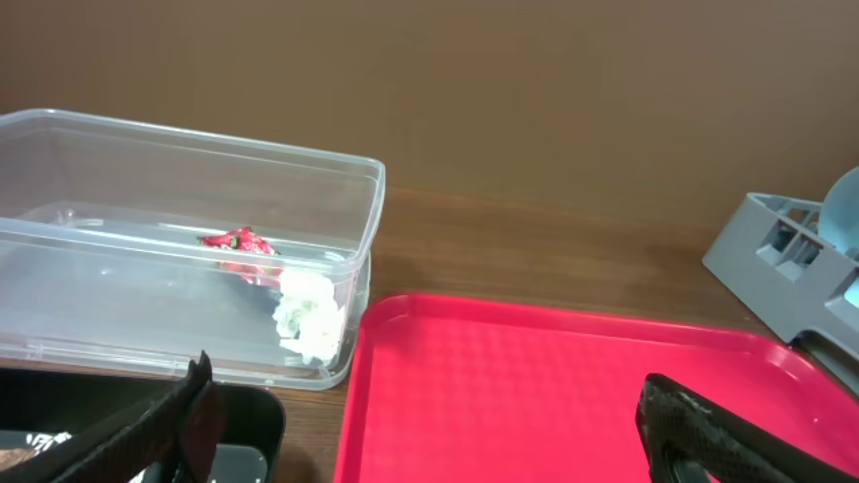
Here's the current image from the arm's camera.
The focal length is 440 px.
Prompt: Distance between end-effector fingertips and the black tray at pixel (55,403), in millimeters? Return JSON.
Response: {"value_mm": 251}

